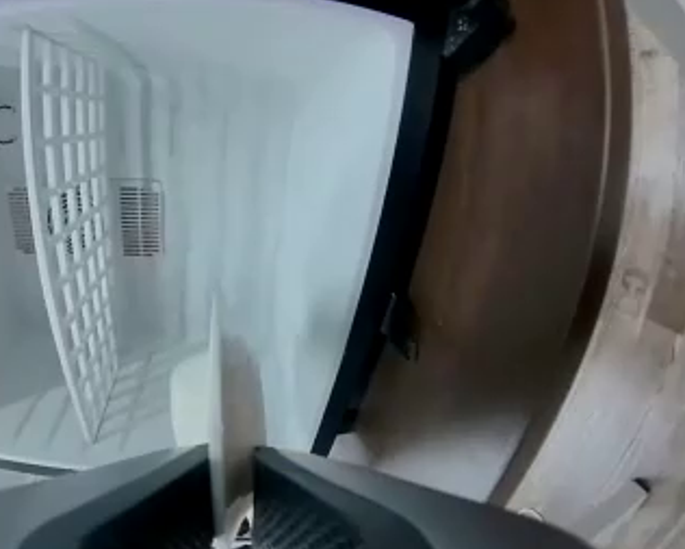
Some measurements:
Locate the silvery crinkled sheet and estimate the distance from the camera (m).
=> silvery crinkled sheet not visible
From where the camera stands, is pixel (85,317) or pixel (306,20) closer?
=> pixel (306,20)
Let me know the depth of pixel (159,179). Use m. Digits only.
=> 0.328
How far back from the lens is the fridge near (98,181) in m? Digits only.
=> 0.255
